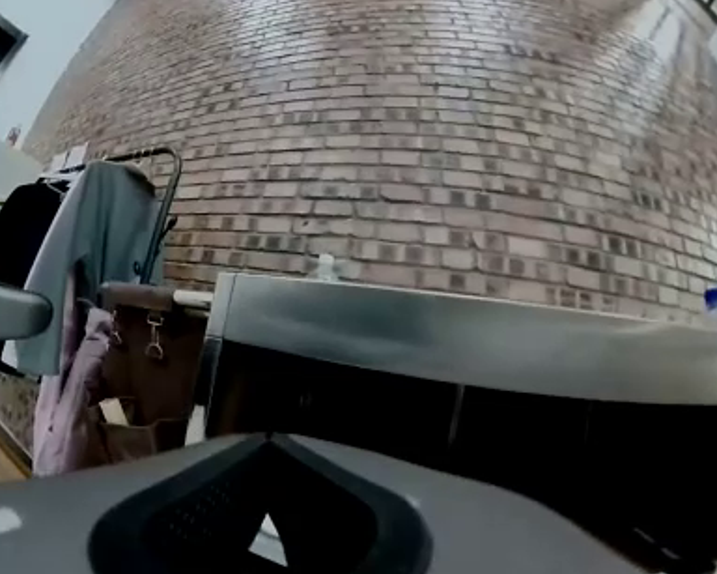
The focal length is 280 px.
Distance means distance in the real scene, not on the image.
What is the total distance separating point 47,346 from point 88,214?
12.44 inches

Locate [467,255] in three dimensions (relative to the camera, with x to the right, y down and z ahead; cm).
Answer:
(29.8, -8.4, 78.0)

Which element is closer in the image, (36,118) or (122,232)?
(122,232)

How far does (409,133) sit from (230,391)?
907mm

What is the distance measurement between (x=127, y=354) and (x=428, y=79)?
4.002ft

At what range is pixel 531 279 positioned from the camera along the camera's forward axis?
29.83 inches

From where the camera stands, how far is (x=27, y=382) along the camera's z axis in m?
0.735

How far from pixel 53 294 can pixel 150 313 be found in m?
0.302

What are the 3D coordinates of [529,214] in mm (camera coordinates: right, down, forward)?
(503, -204, 799)

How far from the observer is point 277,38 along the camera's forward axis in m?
1.046

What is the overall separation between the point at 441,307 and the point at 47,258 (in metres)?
0.695

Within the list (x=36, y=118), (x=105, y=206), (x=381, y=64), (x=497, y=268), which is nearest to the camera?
(x=105, y=206)

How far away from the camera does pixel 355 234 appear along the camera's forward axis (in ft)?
2.648

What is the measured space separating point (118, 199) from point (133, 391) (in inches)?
20.78

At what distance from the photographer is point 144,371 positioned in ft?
1.043

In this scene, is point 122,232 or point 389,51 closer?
point 122,232

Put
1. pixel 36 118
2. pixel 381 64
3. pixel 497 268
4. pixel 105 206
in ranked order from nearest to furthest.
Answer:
pixel 105 206, pixel 497 268, pixel 381 64, pixel 36 118

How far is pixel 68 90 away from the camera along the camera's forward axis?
4.157 feet

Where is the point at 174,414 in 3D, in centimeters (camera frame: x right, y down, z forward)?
(-24.0, 17.9, 30.8)

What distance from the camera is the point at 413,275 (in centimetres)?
77.3

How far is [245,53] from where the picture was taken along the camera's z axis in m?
1.041

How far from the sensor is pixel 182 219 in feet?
2.820

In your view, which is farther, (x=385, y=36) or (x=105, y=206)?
(x=385, y=36)
